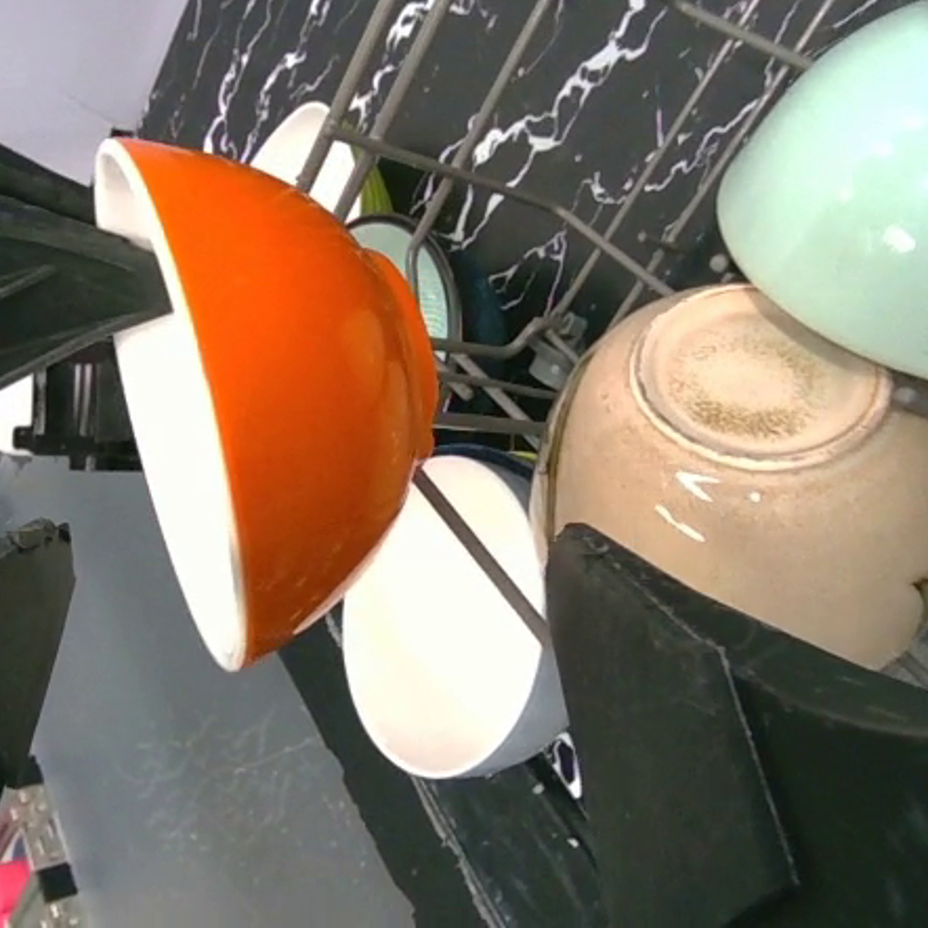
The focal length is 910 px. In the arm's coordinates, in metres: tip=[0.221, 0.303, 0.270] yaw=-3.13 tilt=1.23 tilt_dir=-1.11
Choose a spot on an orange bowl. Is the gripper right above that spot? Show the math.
Orange bowl: pixel (278, 381)
Where the gripper would land: (890, 545)
Offset right in the image ≈ -0.003 m
Offset up in the image ≈ 0.027 m
Image right, in the arm's axes = (cos(yaw), sin(yaw)) = (cos(-3.13), sin(-3.13)) = (-1.000, -0.012)
Image up, in the arm's axes = (-sin(yaw), cos(yaw)) = (0.012, -1.000)
Move = offset right * image right + offset up * image up = -0.003 * (-1.000, -0.012) + 0.027 * (0.012, -1.000) = (0.003, -0.027) m
Target = tip + move = (0.221, 0.303) + (0.003, -0.027) = (0.224, 0.276) m
Length of the move = sqrt(0.003^2 + (-0.027)^2) = 0.027 m
Lined up (within 0.02 m)? 0.027 >= 0.02, so no
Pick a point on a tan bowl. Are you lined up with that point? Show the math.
Tan bowl: pixel (735, 454)
Where the gripper would land: (890, 545)
Offset right in the image ≈ 0.019 m, ignoring height (the point only appears left of the landing spot because of the viewpoint)
Offset up in the image ≈ 0.020 m
Image right, in the arm's axes = (cos(yaw), sin(yaw)) = (cos(-3.13), sin(-3.13)) = (-1.000, -0.012)
Image up, in the arm's axes = (-sin(yaw), cos(yaw)) = (0.012, -1.000)
Move = offset right * image right + offset up * image up = 0.019 * (-1.000, -0.012) + 0.020 * (0.012, -1.000) = (-0.019, -0.020) m
Target = tip + move = (0.221, 0.303) + (-0.019, -0.020) = (0.202, 0.283) m
Length of the move = sqrt((-0.019)^2 + (-0.020)^2) = 0.028 m
Lined up (within 0.02 m)? 0.028 >= 0.02, so no
